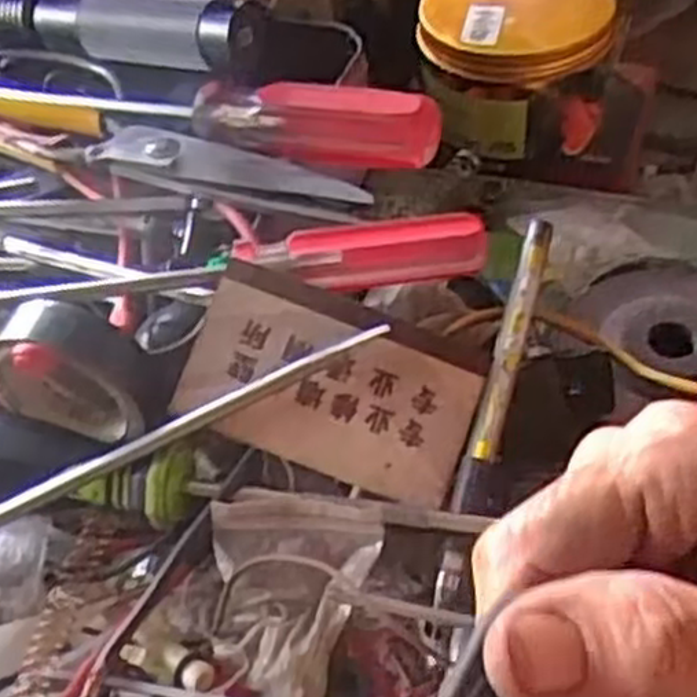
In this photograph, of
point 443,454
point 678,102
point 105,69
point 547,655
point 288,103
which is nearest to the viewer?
point 547,655

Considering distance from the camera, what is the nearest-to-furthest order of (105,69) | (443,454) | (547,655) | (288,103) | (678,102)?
(547,655) → (443,454) → (288,103) → (105,69) → (678,102)

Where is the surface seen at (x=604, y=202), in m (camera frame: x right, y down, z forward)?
(0.111, -0.063, 0.443)

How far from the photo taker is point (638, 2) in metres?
0.735

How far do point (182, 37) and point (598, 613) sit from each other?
0.302 meters

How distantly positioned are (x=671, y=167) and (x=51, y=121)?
393mm

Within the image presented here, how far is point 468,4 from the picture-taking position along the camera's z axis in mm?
442

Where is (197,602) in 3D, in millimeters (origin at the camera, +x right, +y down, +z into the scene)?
(-49, 82, 321)

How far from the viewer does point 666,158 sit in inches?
25.05

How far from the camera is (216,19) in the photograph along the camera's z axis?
383mm

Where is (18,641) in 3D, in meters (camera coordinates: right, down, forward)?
(-0.101, 0.090, 0.305)

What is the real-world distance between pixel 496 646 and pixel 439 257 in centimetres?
18.4

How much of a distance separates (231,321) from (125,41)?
164 mm

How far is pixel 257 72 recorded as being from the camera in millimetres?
396

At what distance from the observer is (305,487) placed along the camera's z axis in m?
0.313

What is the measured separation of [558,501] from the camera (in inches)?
7.60

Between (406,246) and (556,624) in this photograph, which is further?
(406,246)

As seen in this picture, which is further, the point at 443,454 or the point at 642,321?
the point at 642,321

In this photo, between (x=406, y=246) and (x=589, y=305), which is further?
(x=589, y=305)

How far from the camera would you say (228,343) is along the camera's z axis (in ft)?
1.036

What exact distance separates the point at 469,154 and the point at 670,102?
0.887 ft

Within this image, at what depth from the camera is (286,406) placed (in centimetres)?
31.4

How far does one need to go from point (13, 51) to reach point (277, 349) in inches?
8.85
